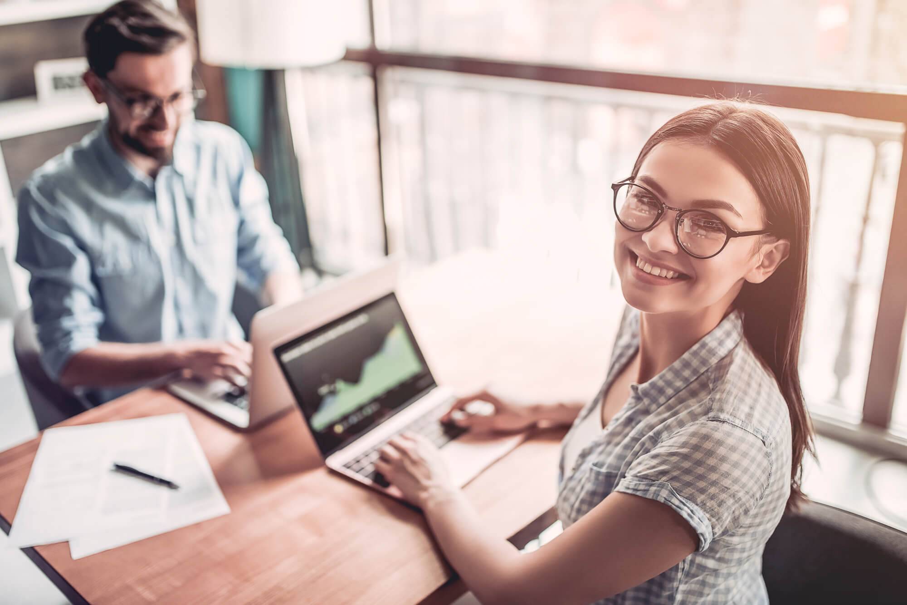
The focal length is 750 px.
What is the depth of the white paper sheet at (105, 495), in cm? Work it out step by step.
Opposite edges: (8, 534), (212, 473)
Actual span parallel to the image plane ≈ 38.1 cm
Span in pixels = √((212 − 8)² + (534 − 473)²) = 213 px
Distance from the camera = focal length × actual span ÷ span in pixels = 750 × 38.1 ÷ 213 = 134.2 cm
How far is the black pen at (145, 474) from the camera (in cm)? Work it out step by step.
Opposite edges: (112, 465), (179, 486)
Actual span parallel to the image plane ≈ 12.8 cm
Span in pixels = √((179 − 112)² + (486 − 465)²) = 70 px
Distance from the camera = focal length × actual span ÷ span in pixels = 750 × 12.8 ÷ 70 = 137.1 cm
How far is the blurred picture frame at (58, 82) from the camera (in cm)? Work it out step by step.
Opposite edges: (34, 69), (87, 69)
Actual span parallel to the image plane ≈ 20.9 cm
Span in pixels = 87 − 34 = 53 px
Distance from the camera = focal length × actual span ÷ span in pixels = 750 × 20.9 ÷ 53 = 295.8 cm
